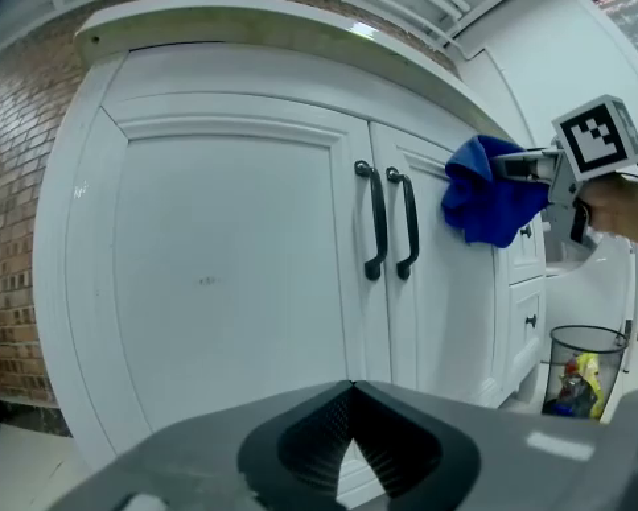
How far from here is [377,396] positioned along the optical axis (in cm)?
7.4

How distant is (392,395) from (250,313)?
4.66 inches

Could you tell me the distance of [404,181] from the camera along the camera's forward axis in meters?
0.186

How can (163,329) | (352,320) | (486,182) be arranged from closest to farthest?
(163,329)
(352,320)
(486,182)

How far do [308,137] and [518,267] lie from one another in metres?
0.465

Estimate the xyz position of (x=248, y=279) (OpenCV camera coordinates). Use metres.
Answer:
(-0.055, 0.018, 0.154)

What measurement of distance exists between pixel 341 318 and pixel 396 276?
73mm

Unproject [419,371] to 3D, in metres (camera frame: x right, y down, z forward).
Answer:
(0.116, 0.135, 0.190)

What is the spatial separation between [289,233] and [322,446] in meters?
0.148

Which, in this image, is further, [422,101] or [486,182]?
[422,101]

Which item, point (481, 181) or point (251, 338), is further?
point (481, 181)

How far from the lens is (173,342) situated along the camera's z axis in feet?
0.423

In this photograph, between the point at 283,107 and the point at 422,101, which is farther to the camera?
the point at 422,101

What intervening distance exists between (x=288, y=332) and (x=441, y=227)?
219 mm

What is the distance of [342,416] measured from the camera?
80mm

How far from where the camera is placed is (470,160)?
194 millimetres

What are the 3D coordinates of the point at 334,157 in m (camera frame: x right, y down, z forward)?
(0.014, -0.097, 0.190)

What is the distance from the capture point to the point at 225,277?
14.9cm

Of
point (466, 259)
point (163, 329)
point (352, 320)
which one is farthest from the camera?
point (466, 259)

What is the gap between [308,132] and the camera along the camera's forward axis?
0.601ft

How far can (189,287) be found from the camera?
14.0 centimetres

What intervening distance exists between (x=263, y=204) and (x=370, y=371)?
0.184 meters

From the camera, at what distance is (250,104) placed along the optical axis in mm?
167
